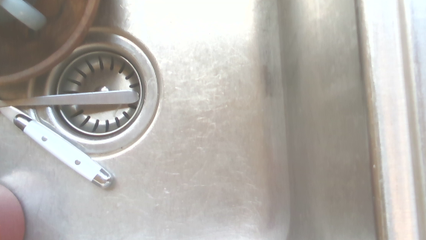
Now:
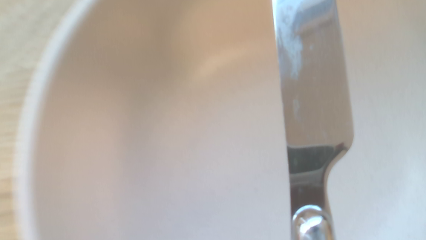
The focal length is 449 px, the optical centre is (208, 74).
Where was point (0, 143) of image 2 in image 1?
out of view
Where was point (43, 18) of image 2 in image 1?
out of view
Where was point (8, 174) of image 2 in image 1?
out of view
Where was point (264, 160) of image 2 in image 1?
out of view
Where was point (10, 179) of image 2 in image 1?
out of view
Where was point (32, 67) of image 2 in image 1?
out of view
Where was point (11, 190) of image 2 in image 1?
out of view
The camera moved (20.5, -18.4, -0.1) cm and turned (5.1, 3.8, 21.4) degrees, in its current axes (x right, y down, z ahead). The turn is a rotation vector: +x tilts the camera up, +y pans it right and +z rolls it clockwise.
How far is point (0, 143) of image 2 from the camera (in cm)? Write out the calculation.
In image 1: out of view, so can't triangulate
Estimated depth ≈ 23.1 cm
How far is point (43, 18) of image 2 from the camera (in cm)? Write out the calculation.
In image 1: out of view, so can't triangulate
Estimated depth ≈ 23.7 cm
